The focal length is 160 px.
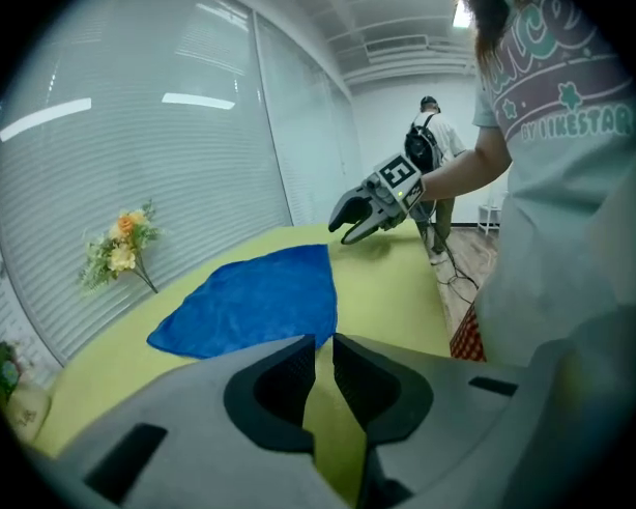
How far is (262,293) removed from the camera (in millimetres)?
231

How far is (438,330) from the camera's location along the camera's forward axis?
0.391 ft

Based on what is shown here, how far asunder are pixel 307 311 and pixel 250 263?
0.694 feet

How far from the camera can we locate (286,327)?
0.556ft

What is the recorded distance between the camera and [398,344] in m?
0.12

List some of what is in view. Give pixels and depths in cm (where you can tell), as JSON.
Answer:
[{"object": "person", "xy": [431, 128]}, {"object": "towel", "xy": [250, 304], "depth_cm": 21.3}]

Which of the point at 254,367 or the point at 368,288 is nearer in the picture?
the point at 254,367

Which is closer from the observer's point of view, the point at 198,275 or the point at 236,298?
the point at 236,298

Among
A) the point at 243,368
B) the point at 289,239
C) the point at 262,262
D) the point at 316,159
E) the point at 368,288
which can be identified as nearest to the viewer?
the point at 243,368

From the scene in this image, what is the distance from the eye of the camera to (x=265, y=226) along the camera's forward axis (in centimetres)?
71.8

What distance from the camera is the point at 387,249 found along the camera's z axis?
307 mm

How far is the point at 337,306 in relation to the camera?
0.615 ft

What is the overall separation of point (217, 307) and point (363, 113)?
3179 millimetres

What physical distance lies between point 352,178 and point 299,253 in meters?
1.88

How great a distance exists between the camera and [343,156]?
5.258ft

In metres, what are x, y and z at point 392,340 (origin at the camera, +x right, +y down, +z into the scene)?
(0.069, 0.081, 0.127)

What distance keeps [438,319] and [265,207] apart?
2.452 feet

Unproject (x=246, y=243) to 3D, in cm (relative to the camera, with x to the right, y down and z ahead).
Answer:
(-28.6, -4.6, 59.1)
